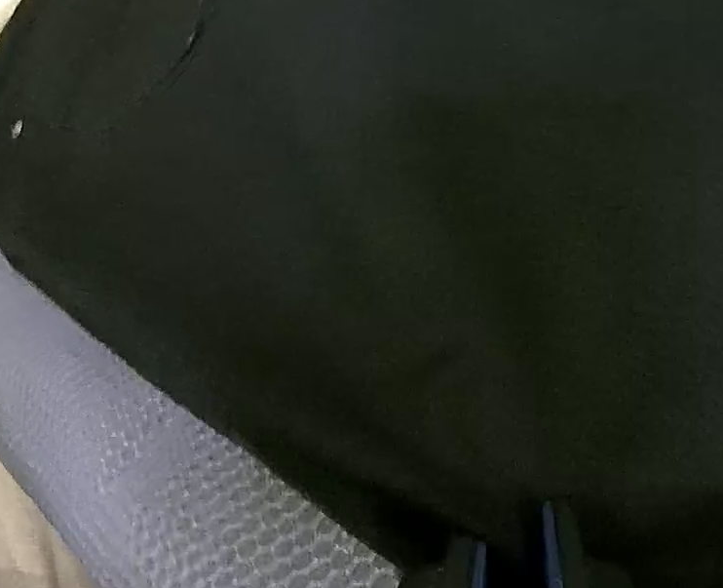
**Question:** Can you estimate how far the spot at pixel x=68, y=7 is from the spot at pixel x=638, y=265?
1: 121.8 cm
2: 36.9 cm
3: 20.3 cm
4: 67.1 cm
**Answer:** 2

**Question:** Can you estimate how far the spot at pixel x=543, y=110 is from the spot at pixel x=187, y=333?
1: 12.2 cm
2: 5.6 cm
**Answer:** 1

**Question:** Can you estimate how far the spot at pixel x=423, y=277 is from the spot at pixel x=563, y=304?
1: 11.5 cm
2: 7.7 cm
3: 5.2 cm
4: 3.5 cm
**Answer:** 4

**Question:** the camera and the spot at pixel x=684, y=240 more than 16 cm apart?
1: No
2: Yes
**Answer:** 1

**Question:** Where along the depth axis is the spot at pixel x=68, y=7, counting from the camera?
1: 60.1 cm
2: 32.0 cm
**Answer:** 2

